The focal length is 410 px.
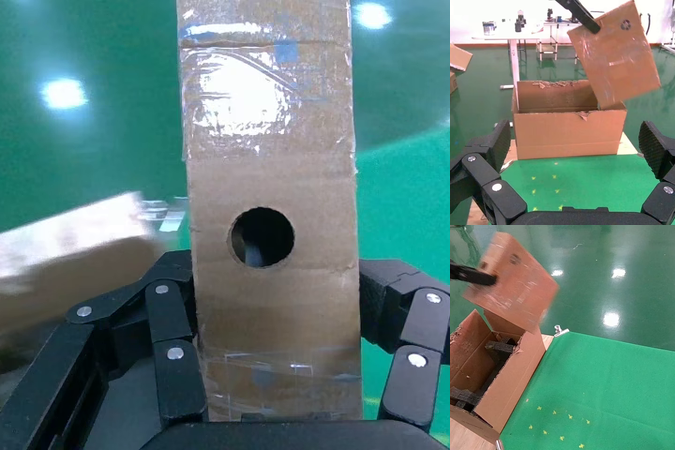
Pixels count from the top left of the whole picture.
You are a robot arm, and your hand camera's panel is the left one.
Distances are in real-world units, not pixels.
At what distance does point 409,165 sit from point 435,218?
10.6 centimetres

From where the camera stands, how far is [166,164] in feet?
2.271

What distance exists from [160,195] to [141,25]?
34.3 cm

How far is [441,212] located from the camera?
70.8 centimetres

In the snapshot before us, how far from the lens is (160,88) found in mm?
733

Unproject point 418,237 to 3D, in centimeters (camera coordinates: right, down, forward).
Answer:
(33.3, 2.2, 69.1)

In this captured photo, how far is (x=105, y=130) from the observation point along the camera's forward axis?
70.4 centimetres

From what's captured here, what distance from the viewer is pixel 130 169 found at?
68.5cm

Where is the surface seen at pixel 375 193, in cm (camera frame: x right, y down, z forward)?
(26.7, -5.6, 71.5)

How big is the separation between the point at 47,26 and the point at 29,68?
3.62 inches

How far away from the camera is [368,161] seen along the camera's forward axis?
72.9cm

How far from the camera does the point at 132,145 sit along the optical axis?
27.47 inches

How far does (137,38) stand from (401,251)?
0.609 meters

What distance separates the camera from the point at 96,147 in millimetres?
693
